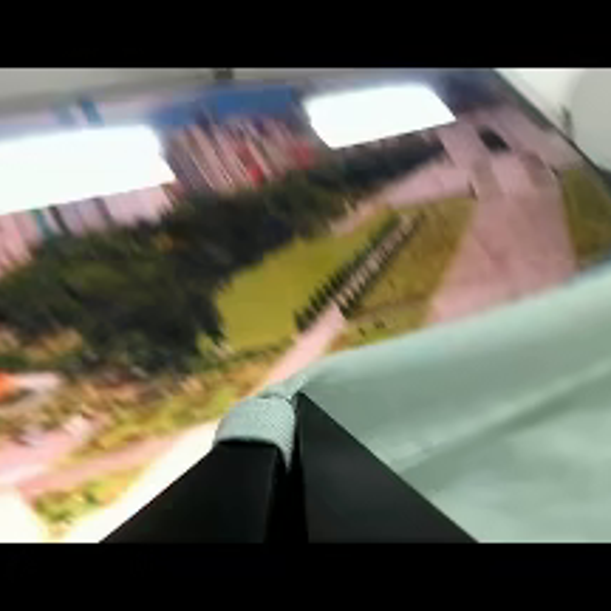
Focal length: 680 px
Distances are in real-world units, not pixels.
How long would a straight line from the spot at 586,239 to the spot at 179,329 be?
approximately 28.1 inches
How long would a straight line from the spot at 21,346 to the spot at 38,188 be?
approximately 9.4 inches
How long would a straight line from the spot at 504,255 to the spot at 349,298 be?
approximately 11.7 inches
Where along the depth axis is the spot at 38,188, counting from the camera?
approximately 33.6 inches
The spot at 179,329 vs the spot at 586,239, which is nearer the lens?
the spot at 179,329
